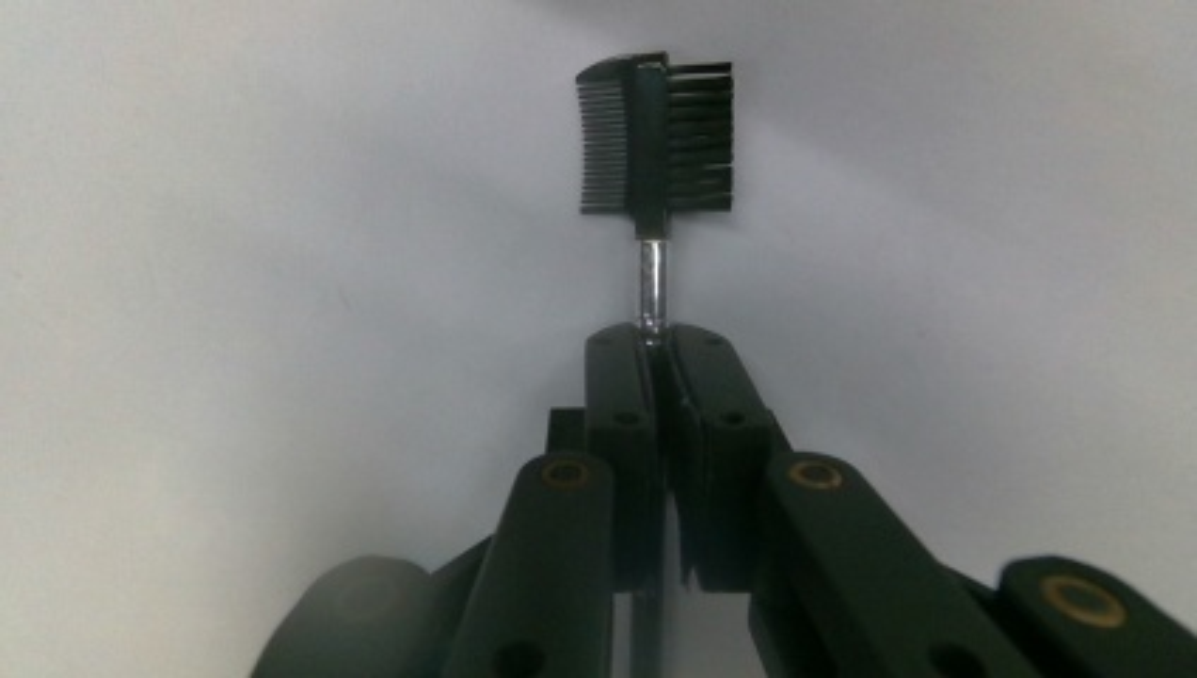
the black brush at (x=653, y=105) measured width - 2.4 centimeters
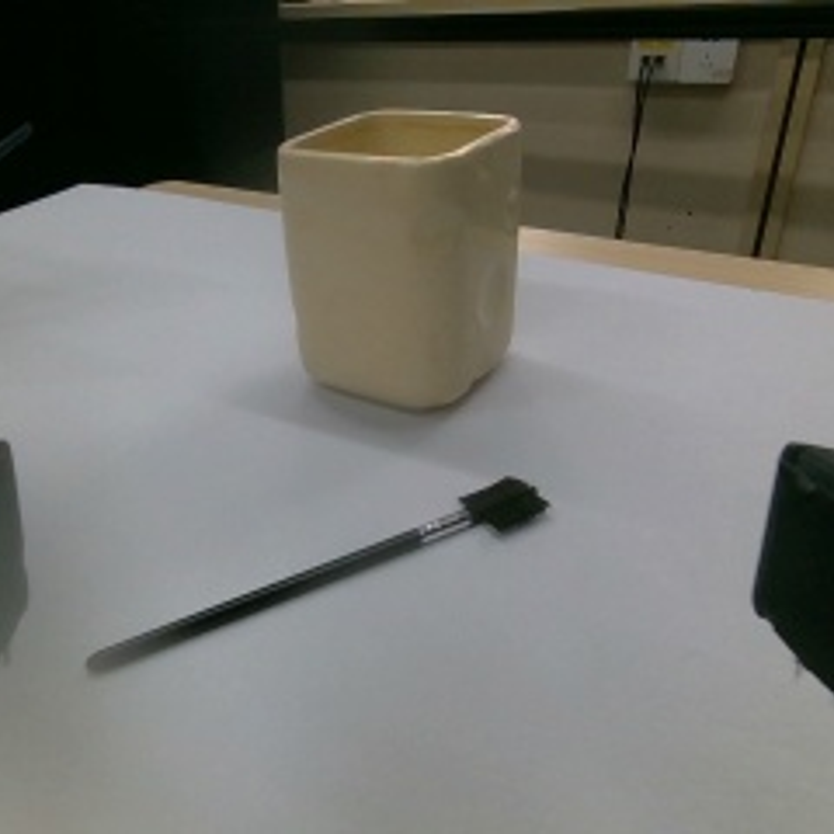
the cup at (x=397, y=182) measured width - 9.8 centimeters
